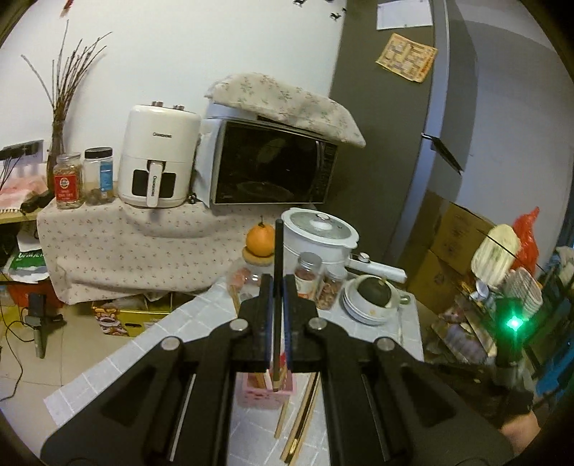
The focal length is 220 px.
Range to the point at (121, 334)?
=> 528 millimeters
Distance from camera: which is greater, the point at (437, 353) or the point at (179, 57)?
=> the point at (179, 57)
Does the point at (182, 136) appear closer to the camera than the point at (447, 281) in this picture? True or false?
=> true
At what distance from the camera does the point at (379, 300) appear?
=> 500 millimeters
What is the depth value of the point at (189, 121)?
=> 538 millimeters
